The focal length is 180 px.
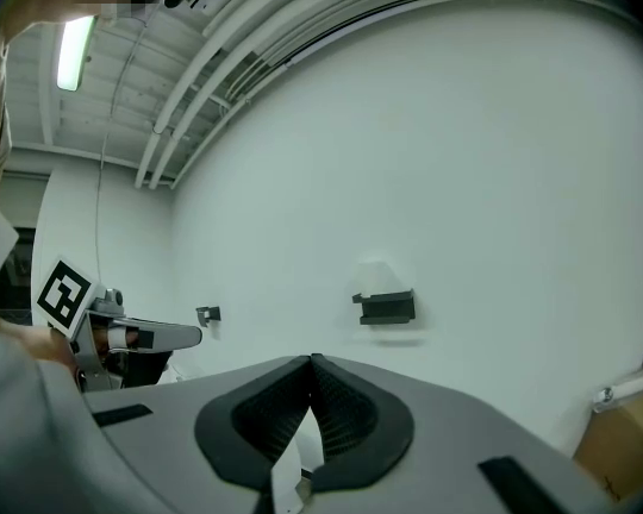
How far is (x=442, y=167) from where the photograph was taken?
471 millimetres

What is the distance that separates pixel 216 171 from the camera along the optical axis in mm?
1202

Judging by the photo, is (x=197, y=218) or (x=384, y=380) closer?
(x=384, y=380)

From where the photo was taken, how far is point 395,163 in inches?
21.53

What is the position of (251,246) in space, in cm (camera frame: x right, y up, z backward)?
(-35.7, 5.4, -88.4)

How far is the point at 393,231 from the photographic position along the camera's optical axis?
54.4 centimetres

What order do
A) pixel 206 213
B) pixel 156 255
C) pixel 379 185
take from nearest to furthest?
1. pixel 379 185
2. pixel 206 213
3. pixel 156 255

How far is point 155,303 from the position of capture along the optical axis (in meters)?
1.448

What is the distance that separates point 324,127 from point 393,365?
3.164 ft

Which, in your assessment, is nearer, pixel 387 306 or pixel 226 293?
pixel 387 306

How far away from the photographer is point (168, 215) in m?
1.775

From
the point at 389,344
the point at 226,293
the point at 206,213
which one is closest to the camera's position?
the point at 389,344

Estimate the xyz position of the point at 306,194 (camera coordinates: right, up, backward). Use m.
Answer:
(-0.060, 0.260, -0.726)

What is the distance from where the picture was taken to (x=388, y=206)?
1.820ft

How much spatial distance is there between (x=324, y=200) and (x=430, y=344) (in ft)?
1.999

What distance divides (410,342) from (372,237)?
13.78 inches

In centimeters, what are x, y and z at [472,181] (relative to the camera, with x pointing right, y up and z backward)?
(44.3, 22.4, -42.6)

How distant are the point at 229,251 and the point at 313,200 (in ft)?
2.052

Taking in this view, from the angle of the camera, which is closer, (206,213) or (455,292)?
(455,292)

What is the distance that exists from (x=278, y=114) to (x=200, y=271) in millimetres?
1202

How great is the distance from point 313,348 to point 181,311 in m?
1.567

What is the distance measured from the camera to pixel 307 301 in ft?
2.257

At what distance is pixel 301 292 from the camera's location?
0.706 meters
